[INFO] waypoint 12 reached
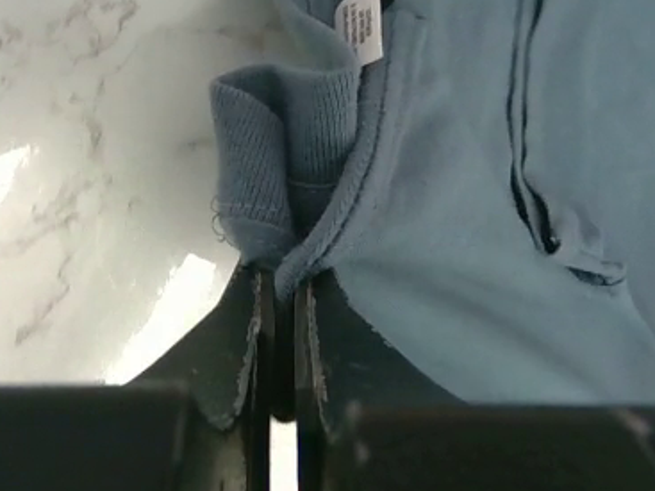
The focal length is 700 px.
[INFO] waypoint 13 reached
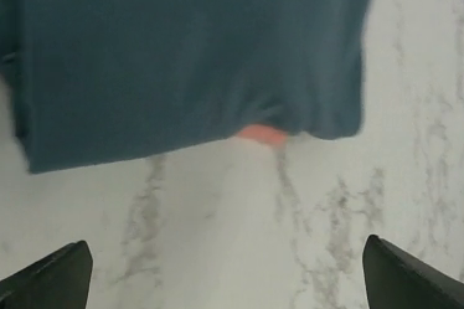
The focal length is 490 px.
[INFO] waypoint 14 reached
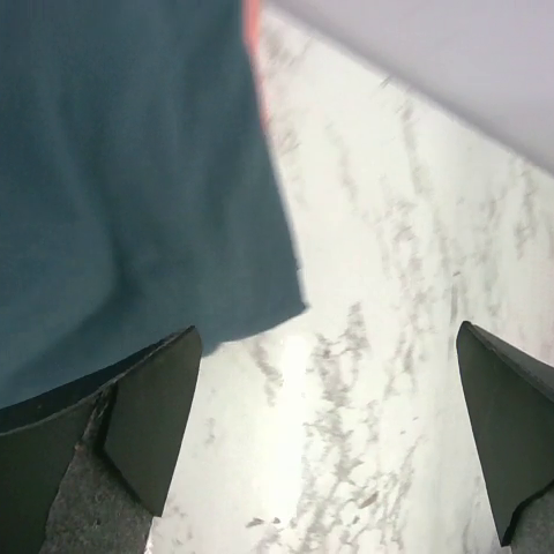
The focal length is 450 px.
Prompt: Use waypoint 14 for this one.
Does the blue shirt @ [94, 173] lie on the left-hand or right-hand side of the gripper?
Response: The blue shirt @ [94, 173] is positioned to the gripper's left.

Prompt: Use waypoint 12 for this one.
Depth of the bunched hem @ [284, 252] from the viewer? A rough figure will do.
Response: The bunched hem @ [284, 252] lies at roughly 0.14 meters from the camera.

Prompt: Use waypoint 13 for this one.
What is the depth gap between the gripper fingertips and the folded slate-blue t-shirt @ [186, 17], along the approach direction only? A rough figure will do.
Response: Only counting the approach direction, the folded slate-blue t-shirt @ [186, 17] is forward of the fingertip plane by 0.12 meters.

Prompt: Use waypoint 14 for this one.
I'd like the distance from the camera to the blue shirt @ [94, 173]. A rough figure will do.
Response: Judging by eye, the blue shirt @ [94, 173] is 0.23 meters from the camera.

